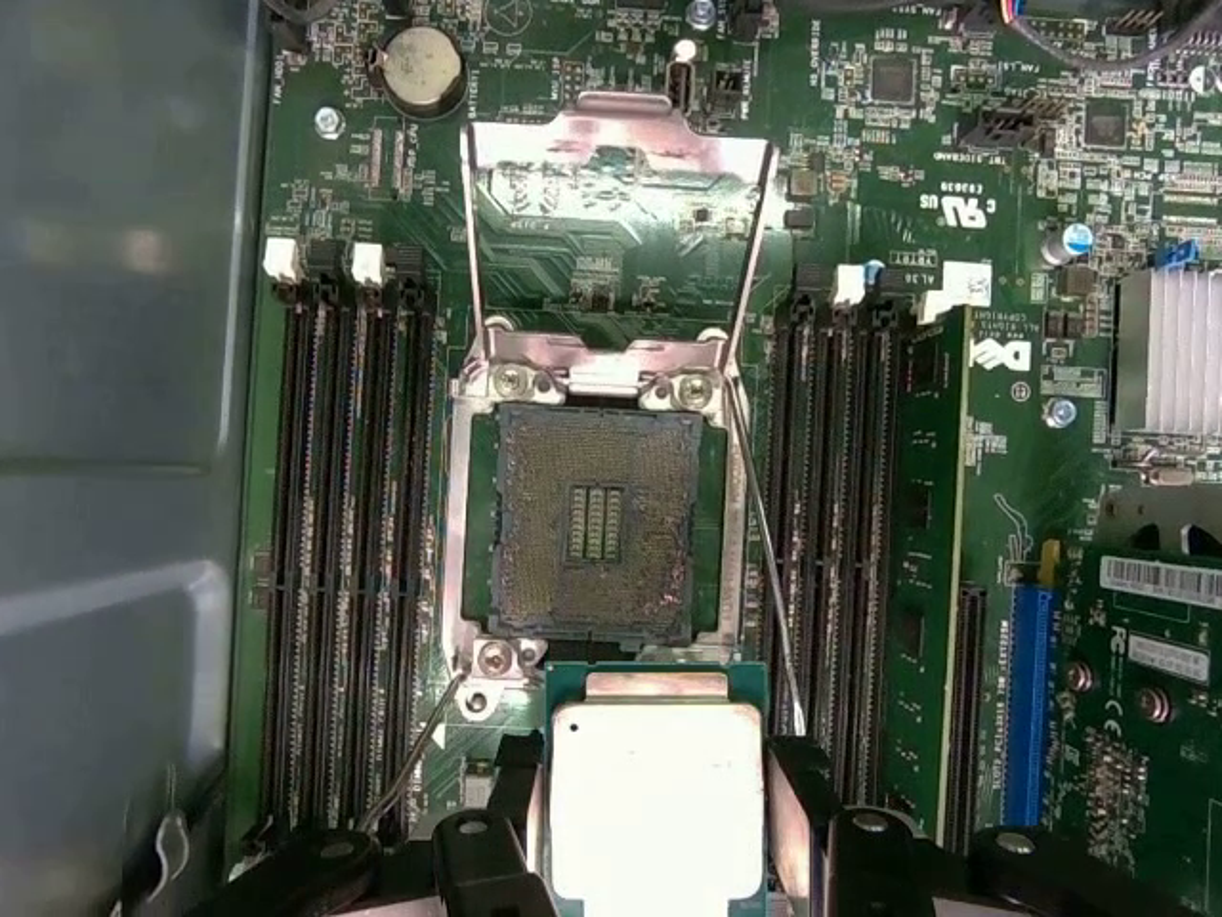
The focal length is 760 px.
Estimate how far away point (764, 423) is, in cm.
19.4
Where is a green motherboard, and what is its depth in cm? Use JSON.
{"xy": [944, 457], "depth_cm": 16.8}
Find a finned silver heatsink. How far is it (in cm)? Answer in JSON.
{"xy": [1169, 342], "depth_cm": 18.6}
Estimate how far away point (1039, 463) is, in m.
0.196
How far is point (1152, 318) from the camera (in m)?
0.185
